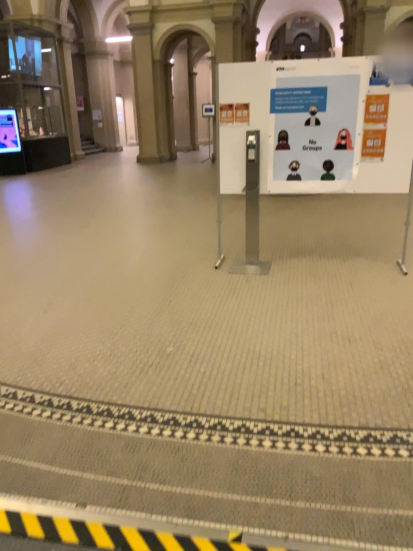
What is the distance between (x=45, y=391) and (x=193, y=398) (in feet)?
2.90

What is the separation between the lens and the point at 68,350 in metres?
3.15

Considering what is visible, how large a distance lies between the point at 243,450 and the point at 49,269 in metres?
3.17

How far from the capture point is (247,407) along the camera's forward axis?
8.16 ft

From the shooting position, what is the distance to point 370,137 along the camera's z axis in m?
4.19

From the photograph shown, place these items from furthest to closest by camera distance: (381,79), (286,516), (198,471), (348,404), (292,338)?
1. (381,79)
2. (292,338)
3. (348,404)
4. (198,471)
5. (286,516)

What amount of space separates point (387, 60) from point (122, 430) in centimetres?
377

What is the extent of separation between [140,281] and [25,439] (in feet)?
7.11

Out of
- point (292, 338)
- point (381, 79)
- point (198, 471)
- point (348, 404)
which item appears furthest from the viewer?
point (381, 79)

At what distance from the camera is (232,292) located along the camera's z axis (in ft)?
13.4

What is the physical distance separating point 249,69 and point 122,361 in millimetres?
2894

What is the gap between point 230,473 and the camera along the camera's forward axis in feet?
6.68

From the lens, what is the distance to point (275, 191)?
14.6 ft

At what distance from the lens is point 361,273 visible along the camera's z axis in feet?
14.8

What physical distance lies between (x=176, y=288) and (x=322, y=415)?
2.08m

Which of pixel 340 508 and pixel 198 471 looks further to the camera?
pixel 198 471

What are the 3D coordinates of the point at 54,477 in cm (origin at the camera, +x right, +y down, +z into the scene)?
(-68, 93, 203)

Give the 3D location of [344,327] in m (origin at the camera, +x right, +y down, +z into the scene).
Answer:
(1.03, 0.43, 3.39)

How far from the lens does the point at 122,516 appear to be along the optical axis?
182 centimetres

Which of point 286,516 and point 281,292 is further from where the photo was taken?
point 281,292

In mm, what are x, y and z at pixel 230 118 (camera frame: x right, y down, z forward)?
(234, -1441, 4355)

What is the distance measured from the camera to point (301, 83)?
13.7 feet

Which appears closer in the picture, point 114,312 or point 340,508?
point 340,508
